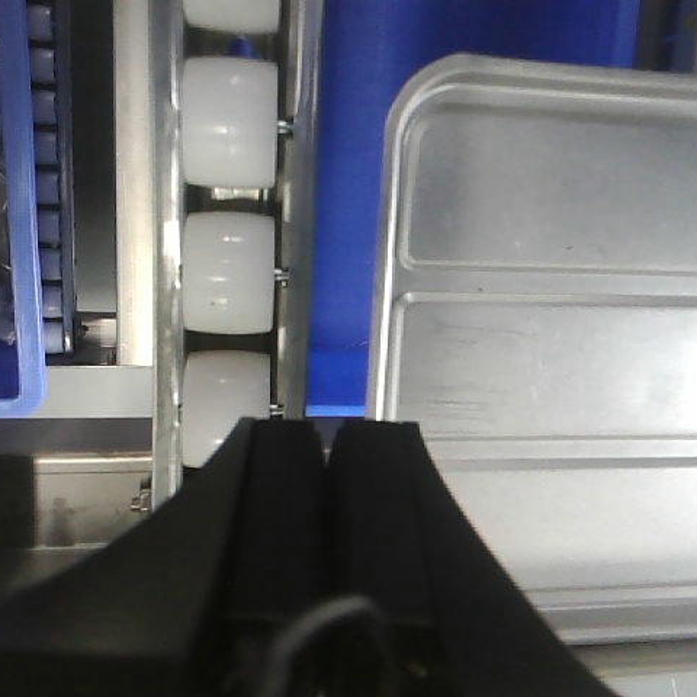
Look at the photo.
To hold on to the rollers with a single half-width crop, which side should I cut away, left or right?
right
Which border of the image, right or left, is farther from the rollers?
right
